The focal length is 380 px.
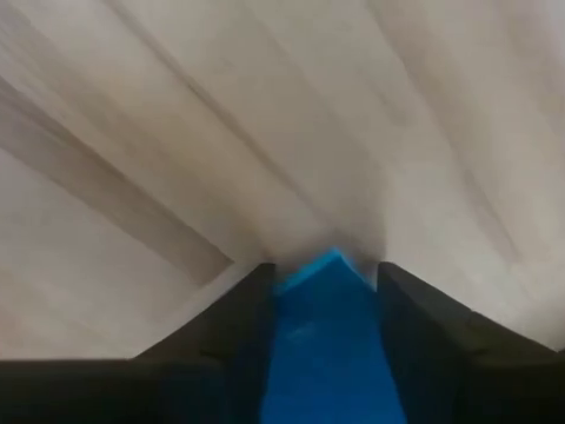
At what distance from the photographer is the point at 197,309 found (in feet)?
0.364

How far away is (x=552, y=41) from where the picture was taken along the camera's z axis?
7.7cm

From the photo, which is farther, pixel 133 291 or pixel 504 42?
pixel 133 291

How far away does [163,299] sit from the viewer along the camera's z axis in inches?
4.24

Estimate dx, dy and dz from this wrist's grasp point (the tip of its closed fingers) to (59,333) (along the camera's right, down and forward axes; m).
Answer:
(-0.079, 0.016, 0.004)

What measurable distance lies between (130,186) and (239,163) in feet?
0.084

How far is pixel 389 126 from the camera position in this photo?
0.084 meters

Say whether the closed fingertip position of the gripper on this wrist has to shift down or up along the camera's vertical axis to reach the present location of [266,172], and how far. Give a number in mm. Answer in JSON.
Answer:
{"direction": "up", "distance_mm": 29}

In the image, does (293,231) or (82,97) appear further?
(293,231)

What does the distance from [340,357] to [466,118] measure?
0.073 m

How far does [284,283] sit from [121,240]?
43mm

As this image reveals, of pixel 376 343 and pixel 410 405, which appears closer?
pixel 410 405

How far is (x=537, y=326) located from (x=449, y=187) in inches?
2.84

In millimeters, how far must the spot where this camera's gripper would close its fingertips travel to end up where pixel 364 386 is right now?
39

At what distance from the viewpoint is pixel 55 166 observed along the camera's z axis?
0.275ft

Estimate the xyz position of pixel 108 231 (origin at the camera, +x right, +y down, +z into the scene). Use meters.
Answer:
(-0.042, 0.005, 0.094)

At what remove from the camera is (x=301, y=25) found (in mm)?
72

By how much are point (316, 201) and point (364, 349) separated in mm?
49

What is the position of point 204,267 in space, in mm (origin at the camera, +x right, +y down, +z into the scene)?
(-21, 15, 102)

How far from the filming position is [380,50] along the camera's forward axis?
7.5cm

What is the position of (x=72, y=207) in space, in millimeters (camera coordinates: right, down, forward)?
(-49, -1, 90)

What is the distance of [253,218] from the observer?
0.095 meters

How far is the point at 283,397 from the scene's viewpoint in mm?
117

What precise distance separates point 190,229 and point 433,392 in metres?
0.064

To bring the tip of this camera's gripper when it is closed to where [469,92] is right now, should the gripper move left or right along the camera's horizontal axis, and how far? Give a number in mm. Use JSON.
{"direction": "right", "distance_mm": 27}
